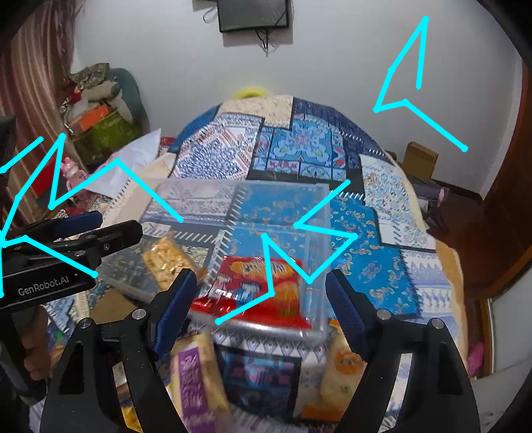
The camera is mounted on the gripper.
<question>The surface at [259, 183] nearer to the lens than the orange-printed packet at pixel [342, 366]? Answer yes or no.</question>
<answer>No</answer>
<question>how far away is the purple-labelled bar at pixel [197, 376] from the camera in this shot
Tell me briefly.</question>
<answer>About 4.9 inches from the camera.</answer>
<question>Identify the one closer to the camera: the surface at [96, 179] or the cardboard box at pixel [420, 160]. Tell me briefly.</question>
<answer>Should be the surface at [96, 179].</answer>
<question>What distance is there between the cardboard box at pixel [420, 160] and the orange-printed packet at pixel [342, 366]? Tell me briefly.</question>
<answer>~47.0 inches</answer>
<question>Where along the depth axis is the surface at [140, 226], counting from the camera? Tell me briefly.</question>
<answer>About 5.3 inches.</answer>
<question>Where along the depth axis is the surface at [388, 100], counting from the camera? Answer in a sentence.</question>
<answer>It's 36.2 inches away.</answer>
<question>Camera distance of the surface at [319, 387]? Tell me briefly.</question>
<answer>Depth: 5.5 inches.</answer>
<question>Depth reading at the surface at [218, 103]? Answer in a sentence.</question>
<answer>I'd estimate 47.5 inches.</answer>
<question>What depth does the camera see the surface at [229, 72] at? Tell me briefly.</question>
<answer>Close to 40.5 inches.</answer>
